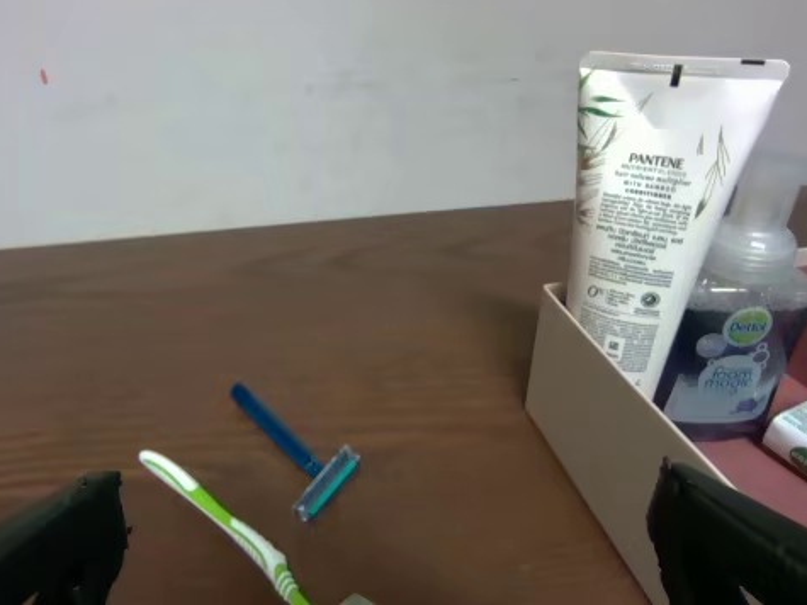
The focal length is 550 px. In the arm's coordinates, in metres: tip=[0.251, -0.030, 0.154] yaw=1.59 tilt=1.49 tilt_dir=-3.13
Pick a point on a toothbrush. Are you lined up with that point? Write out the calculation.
Toothbrush: at (272, 561)
Spot straight below the gripper: below the image
Error right in the image ≈ -0.048 m
Error up in the image ≈ 0.094 m
Image right, in the arm's axes = (cos(yaw), sin(yaw)) = (cos(1.59), sin(1.59)) = (-0.019, 1.000)
Image up, in the arm's axes = (-sin(yaw), cos(yaw)) = (-1.000, -0.019)
Move = error right * image right + error up * image up = -0.048 * (-0.019, 1.000) + 0.094 * (-1.000, -0.019) = (-0.093, -0.050) m
Goal = tip + move = (0.251, -0.030) + (-0.093, -0.050) = (0.158, -0.080) m
Distance to move = sqrt((-0.093)^2 + (-0.050)^2) = 0.106 m
Lined up (within 0.02 m)? 0.106 >= 0.02, so no
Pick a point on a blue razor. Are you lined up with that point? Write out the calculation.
Blue razor: at (328, 474)
Spot straight below the gripper: below the image
Error right in the image ≈ -0.026 m
Error up in the image ≈ 0.147 m
Image right, in the arm's axes = (cos(yaw), sin(yaw)) = (cos(1.59), sin(1.59)) = (-0.019, 1.000)
Image up, in the arm's axes = (-sin(yaw), cos(yaw)) = (-1.000, -0.019)
Move = error right * image right + error up * image up = -0.026 * (-0.019, 1.000) + 0.147 * (-1.000, -0.019) = (-0.147, -0.029) m
Goal = tip + move = (0.251, -0.030) + (-0.147, -0.029) = (0.104, -0.059) m
Distance to move = sqrt((-0.147)^2 + (-0.029)^2) = 0.150 m
Lined up (within 0.02 m)? 0.150 >= 0.02, so no
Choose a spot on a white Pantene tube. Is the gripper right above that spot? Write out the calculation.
White Pantene tube: at (671, 111)
Spot straight below the gripper: below the image
Error right in the image ≈ 0.122 m
Error up in the image ≈ 0.171 m
Image right, in the arm's axes = (cos(yaw), sin(yaw)) = (cos(1.59), sin(1.59)) = (-0.019, 1.000)
Image up, in the arm's axes = (-sin(yaw), cos(yaw)) = (-1.000, -0.019)
Move = error right * image right + error up * image up = 0.122 * (-0.019, 1.000) + 0.171 * (-1.000, -0.019) = (-0.173, 0.119) m
Goal = tip + move = (0.251, -0.030) + (-0.173, 0.119) = (0.078, 0.089) m
Distance to move = sqrt((-0.173)^2 + 0.119^2) = 0.210 m
Lined up (within 0.02 m)? 0.210 >= 0.02, so no
